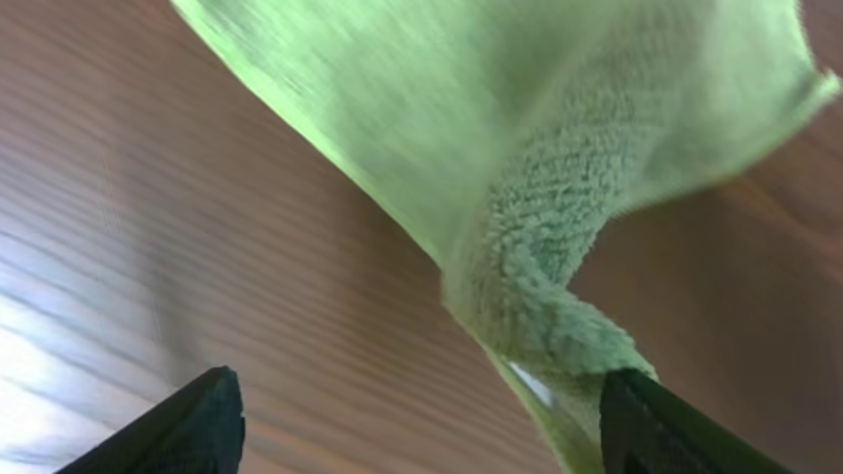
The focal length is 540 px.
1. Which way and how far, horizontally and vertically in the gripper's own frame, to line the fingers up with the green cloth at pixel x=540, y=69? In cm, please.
right by 4.8 centimetres and up by 3.4 centimetres
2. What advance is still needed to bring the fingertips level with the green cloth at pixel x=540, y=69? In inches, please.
5.6 inches
